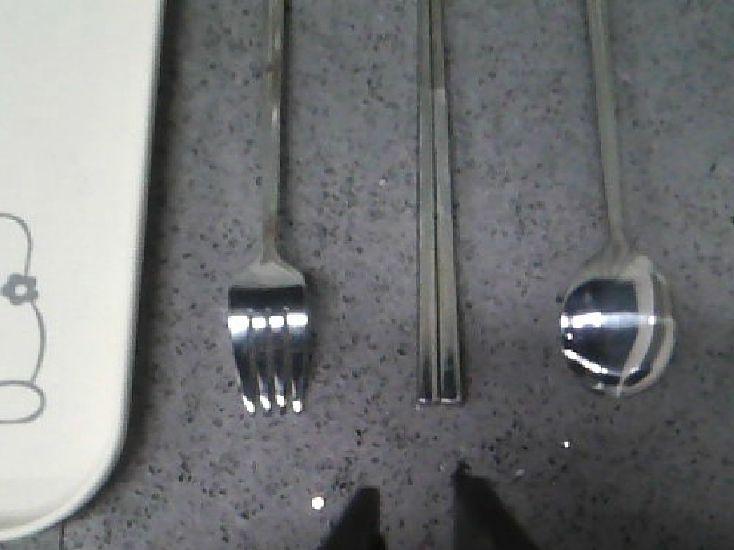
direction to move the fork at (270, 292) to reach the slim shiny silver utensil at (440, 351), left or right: right
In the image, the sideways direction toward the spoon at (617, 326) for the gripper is right.
